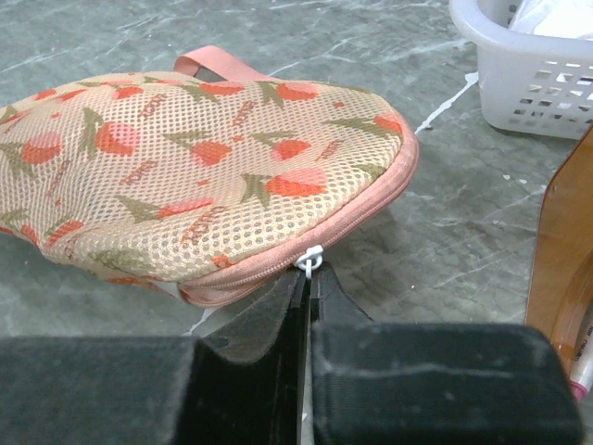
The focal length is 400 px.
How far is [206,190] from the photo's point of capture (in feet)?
0.546

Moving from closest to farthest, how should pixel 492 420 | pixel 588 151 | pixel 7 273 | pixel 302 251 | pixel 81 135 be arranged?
pixel 492 420 < pixel 302 251 < pixel 588 151 < pixel 81 135 < pixel 7 273

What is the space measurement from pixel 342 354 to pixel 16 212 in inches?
8.50

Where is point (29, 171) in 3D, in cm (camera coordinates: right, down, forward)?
(-13.5, -2.6, 21.4)

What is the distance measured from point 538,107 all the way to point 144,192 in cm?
22.2

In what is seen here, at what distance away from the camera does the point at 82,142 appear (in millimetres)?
213

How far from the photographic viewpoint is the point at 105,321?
0.266 metres

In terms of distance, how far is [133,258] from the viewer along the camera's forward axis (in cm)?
14.1

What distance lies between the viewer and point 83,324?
26.8 cm

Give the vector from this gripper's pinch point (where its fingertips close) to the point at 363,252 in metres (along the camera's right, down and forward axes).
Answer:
(0.037, 0.001, 0.104)

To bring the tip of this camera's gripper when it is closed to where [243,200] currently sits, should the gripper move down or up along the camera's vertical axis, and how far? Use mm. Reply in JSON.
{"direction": "up", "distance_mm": 26}

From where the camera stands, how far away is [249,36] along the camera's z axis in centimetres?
36.0

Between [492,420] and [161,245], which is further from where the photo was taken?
[161,245]

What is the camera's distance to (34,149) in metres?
0.222

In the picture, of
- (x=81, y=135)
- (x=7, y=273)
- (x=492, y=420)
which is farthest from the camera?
(x=7, y=273)

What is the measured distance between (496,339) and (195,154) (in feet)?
0.591

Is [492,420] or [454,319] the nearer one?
[492,420]

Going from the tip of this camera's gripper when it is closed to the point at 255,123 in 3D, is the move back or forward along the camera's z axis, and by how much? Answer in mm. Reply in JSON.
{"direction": "forward", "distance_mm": 53}

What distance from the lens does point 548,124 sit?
24.2 cm

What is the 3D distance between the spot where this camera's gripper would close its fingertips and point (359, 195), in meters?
0.033

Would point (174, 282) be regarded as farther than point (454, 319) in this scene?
No

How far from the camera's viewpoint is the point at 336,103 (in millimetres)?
197

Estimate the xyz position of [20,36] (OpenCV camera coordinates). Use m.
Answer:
(-0.273, -0.185, 0.417)

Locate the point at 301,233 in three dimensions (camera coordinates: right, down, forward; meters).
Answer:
(0.002, 0.003, 0.129)

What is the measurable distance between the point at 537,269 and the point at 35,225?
0.848 ft

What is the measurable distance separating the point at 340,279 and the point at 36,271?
0.212 m

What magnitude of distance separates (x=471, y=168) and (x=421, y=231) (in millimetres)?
60
